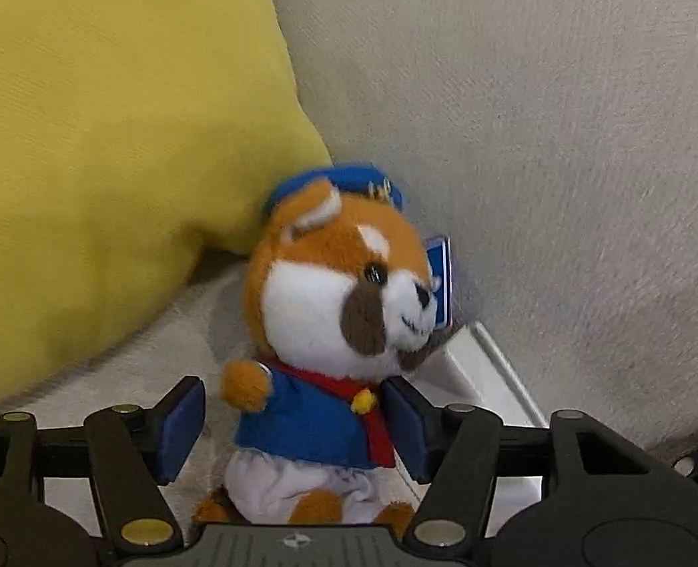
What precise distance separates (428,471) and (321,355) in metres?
0.041

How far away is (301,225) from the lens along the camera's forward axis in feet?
0.417

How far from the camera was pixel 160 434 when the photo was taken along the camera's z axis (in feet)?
0.308

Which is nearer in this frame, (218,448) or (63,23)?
(63,23)

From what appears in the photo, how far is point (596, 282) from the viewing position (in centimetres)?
14.7

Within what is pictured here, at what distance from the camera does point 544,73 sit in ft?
0.446

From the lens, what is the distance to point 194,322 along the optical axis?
0.169 meters

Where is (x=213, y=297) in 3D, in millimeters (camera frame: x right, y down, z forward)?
(-49, 5, 175)

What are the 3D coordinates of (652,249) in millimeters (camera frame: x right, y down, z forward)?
(96, -10, 134)

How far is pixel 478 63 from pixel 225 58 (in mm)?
80

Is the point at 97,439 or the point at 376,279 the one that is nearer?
the point at 97,439

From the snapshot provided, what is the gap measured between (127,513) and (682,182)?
0.160 m

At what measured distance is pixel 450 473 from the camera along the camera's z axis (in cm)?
7.8

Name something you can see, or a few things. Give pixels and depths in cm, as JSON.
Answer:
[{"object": "small plush", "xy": [326, 357], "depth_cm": 12.3}, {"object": "beige sofa", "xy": [593, 57], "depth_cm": 12.6}]

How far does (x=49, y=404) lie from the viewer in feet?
0.457

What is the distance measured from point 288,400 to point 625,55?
138mm

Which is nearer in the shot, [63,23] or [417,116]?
[63,23]

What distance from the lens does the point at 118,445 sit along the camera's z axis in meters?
0.081
